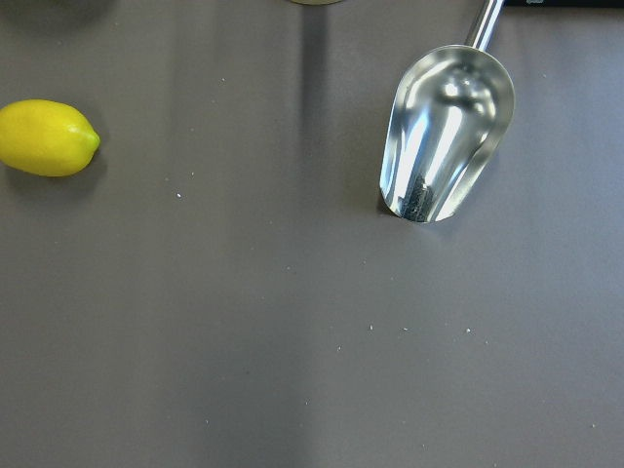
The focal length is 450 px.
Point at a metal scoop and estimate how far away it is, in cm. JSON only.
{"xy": [449, 131], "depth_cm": 38.4}
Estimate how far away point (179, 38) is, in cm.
43.6
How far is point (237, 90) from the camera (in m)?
0.424
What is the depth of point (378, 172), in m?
0.405
